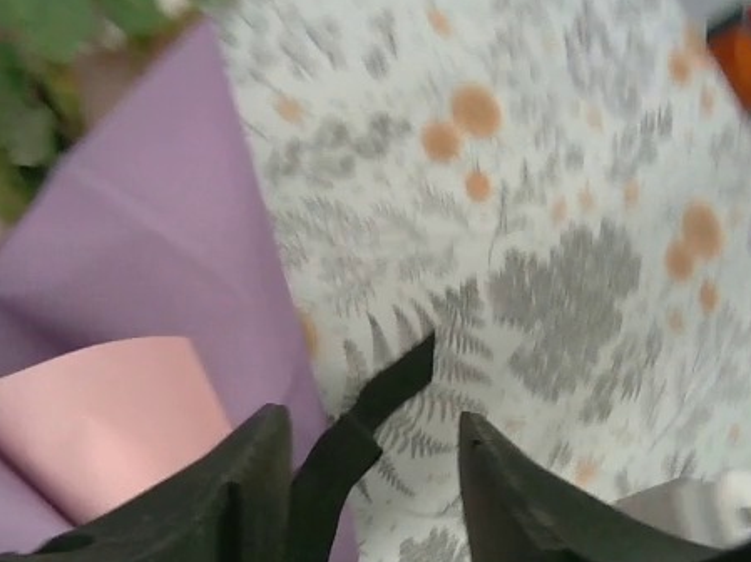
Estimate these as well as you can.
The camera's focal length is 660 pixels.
Question: Depth reading at the lilac paper near (144, 238), in centimeters? Return JSON.
Answer: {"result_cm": 29.7}

Question: Depth reading at the patterned cloth near (509, 158), in centimeters? Return JSON.
Answer: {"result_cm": 45.9}

Question: Left/right offset of the lilac paper near (144, 238) with respect to the end effector, in centimeters? Return JSON. Count right as positive.
Answer: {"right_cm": -10.4}

Question: Relative to the gripper, is the patterned cloth near (509, 158) on the left? Return JSON.
Answer: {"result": false}

